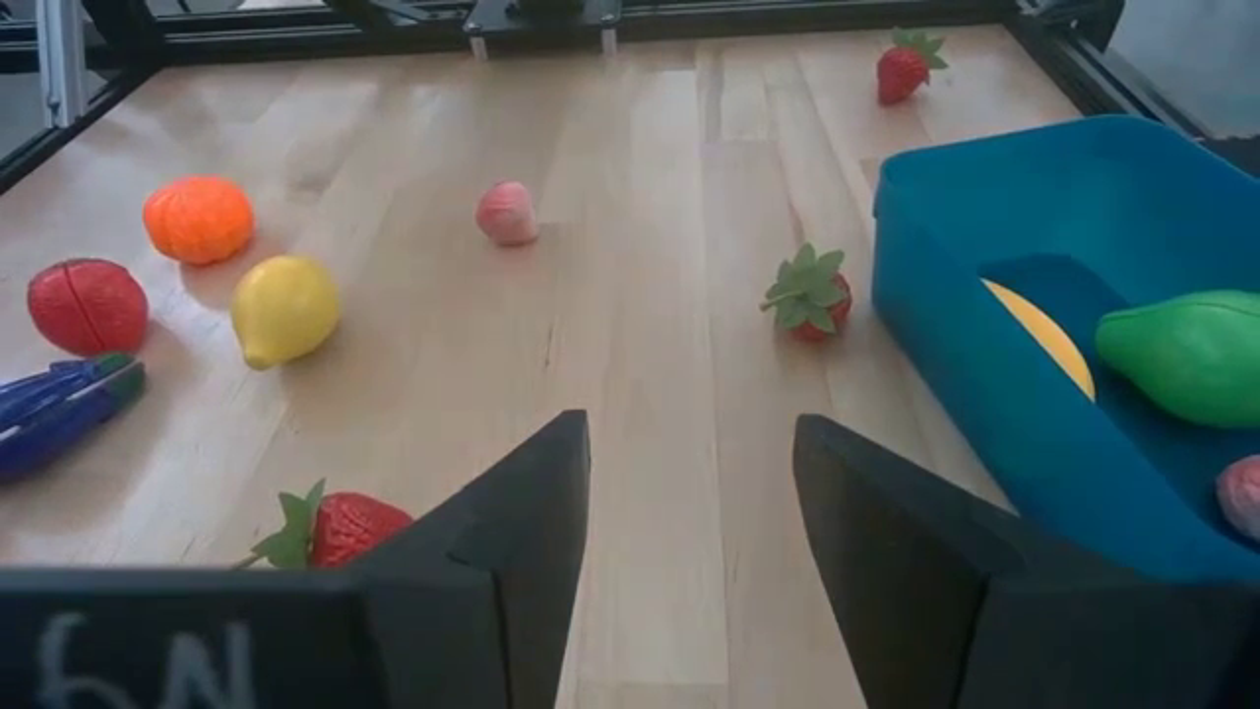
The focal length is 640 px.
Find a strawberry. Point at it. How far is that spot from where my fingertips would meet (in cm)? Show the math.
Where the fingertips would meet: pixel (690, 461), depth ≈ 10.9 cm
Strawberry: pixel (908, 62), depth ≈ 41.0 cm
Forward = object depth − fingertip depth = 41.0 − 10.9 = 30.1 cm
Right of the fingertips ≈ 17.0 cm
Down from the fingertips ≈ -20.5 cm
Straight-line distance = √(forward² + right² + down²) = √(30.1² + 17.0² + (-20.5)²) = 40.2 cm
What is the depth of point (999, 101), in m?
0.418
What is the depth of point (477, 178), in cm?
40.3
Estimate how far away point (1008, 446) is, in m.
0.221
